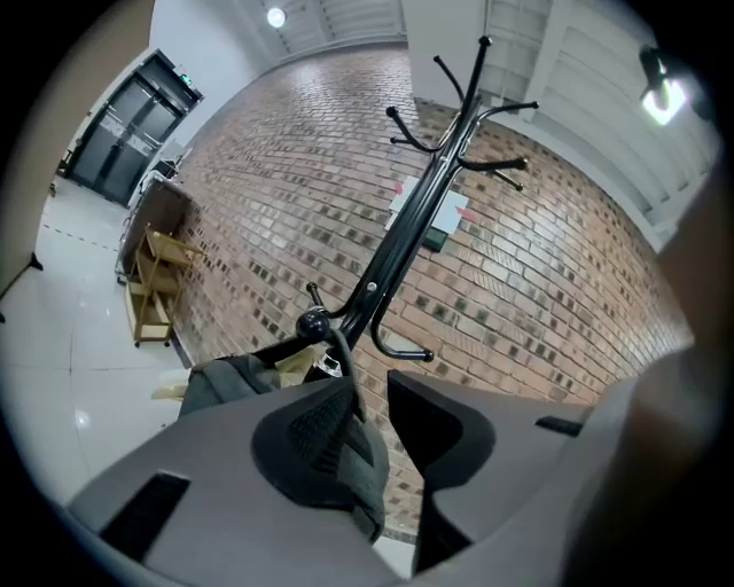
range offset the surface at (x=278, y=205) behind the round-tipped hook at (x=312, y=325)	74cm
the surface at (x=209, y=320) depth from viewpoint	82cm
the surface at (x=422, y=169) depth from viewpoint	71cm
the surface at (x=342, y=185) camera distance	78cm
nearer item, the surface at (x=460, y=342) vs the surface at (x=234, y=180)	the surface at (x=460, y=342)
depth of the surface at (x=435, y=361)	57cm
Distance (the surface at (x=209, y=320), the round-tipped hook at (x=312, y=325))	118cm
